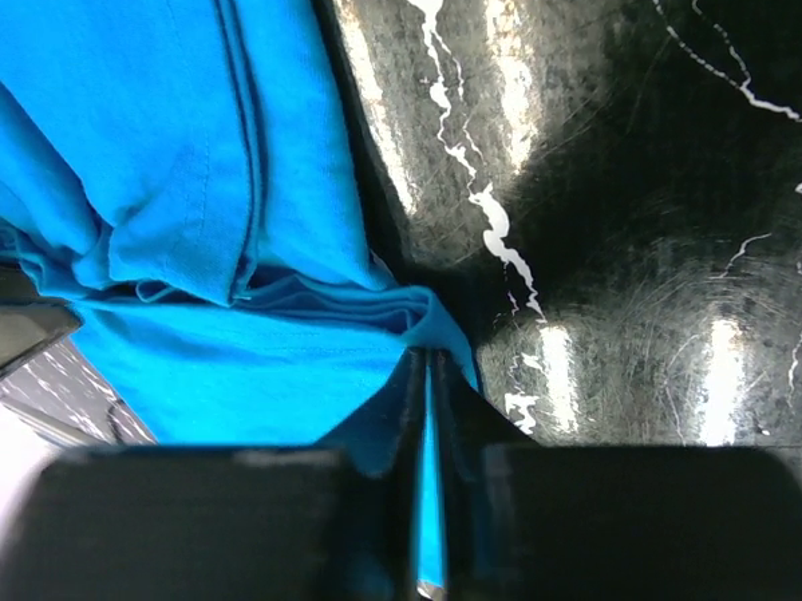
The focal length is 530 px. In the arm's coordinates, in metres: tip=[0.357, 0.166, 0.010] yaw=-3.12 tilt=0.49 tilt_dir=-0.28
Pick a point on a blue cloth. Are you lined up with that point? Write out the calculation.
Blue cloth: at (180, 192)
Where the gripper would land: (434, 343)
Error right in the picture ≈ -0.067 m
Error up in the picture ≈ 0.041 m
Picture right, in the arm's axes = (cos(yaw), sin(yaw)) = (cos(-3.12), sin(-3.12)) = (-1.000, -0.022)
Picture up, in the arm's axes = (-sin(yaw), cos(yaw)) = (0.022, -1.000)
Move = error right × picture right + error up × picture up = -0.067 × (-1.000, -0.022) + 0.041 × (0.022, -1.000) = (0.068, -0.040) m
Target = tip + move = (0.357, 0.166) + (0.068, -0.040) = (0.425, 0.126) m
Length of the move = √(0.068² + (-0.040)²) = 0.079 m
Lined up (within 0.02 m)? 0.079 ≥ 0.02, so no
